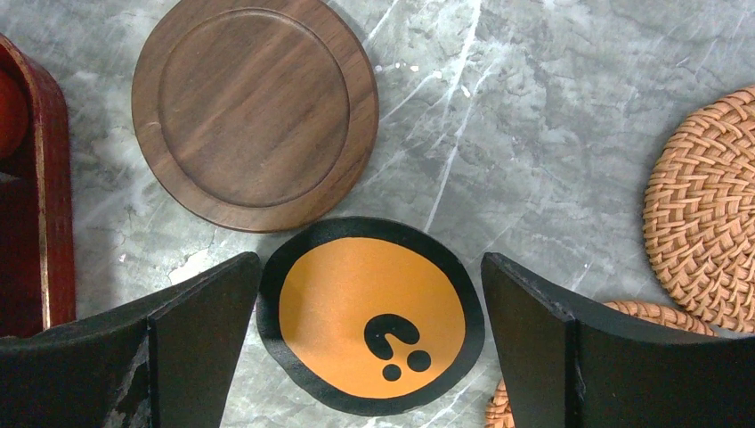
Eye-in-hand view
Q: What is the fingertip distance to the black orange-faced coaster at x=370, y=323, in mm?
A: 27
Q: If you want to line up with the woven coaster at x=698, y=229, is it a left or a right move?
A: right
Q: find the forward offset of the woven coaster at x=698, y=229 from the fingertips along the gripper's pointing direction
Measure in mm.
A: 8
